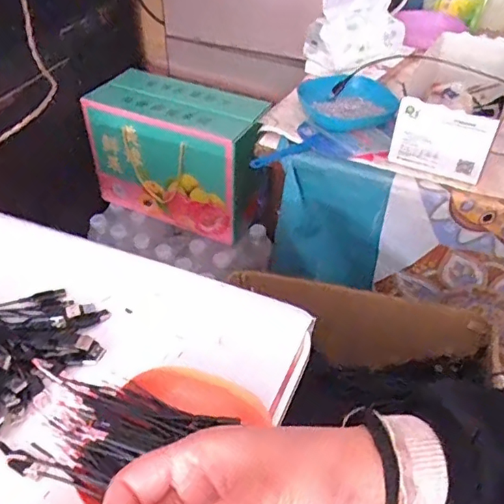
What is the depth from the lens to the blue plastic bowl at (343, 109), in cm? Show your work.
Edge pixels: (302, 108), (398, 98)
Physical size parallel to the image plane ≈ 14.6 cm
Size in the image = √((398 − 302)² + (108 − 98)²) = 97 px
Focal length ≈ 530 px
Distance = focal length × physical size ÷ size in the image = 530 × 14.6 ÷ 97 = 79.8 cm
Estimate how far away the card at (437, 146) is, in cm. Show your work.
Edge pixels: (394, 127), (488, 153)
Physical size parallel to the image plane ≈ 12.5 cm
Size in the image = √((488 − 394)² + (153 − 127)²) = 98 px
Distance = focal length × physical size ÷ size in the image = 530 × 12.5 ÷ 98 = 67.6 cm
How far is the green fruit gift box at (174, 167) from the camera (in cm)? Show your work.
Edge pixels: (87, 133), (263, 176)
Physical size parallel to the image plane ≈ 36.2 cm
Size in the image = √((263 − 87)² + (176 − 133)²) = 181 px
Distance = focal length × physical size ÷ size in the image = 530 × 36.2 ÷ 181 = 106.0 cm
